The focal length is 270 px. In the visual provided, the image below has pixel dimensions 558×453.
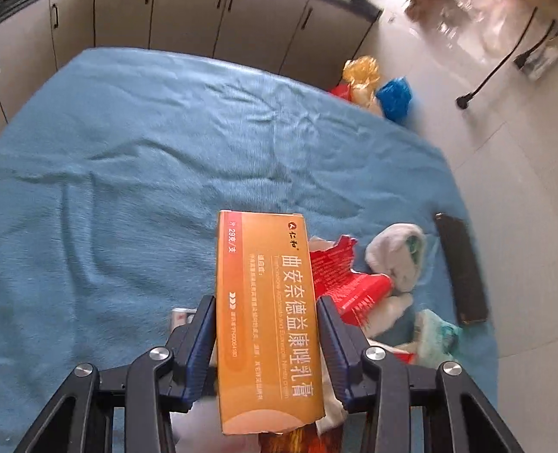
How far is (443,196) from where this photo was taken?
37.2 cm

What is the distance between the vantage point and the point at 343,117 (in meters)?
0.370

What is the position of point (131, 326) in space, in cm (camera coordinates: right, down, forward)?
(-10.1, 6.9, 15.3)

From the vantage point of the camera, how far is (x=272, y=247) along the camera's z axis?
0.409 feet

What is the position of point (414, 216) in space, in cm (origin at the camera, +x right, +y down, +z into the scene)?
(17.7, -1.4, 31.4)

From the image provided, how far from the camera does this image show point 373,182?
316 millimetres

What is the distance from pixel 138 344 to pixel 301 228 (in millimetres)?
134

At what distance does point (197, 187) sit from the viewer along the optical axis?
227 mm

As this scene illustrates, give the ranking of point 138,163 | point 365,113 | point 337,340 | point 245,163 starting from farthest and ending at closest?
point 365,113 → point 245,163 → point 138,163 → point 337,340

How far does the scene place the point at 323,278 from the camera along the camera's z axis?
20.0 cm

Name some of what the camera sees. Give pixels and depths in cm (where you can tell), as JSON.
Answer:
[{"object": "orange ointment carton", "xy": [264, 317], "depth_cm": 10.4}, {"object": "kitchen cabinets", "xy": [182, 11]}]

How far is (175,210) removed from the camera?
209 mm

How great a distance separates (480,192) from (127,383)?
665mm

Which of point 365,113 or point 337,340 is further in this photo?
point 365,113

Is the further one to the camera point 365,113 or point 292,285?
point 365,113

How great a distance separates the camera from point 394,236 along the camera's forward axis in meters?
0.221

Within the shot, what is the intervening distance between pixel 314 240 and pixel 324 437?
152 mm

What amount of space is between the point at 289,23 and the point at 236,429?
1420 millimetres
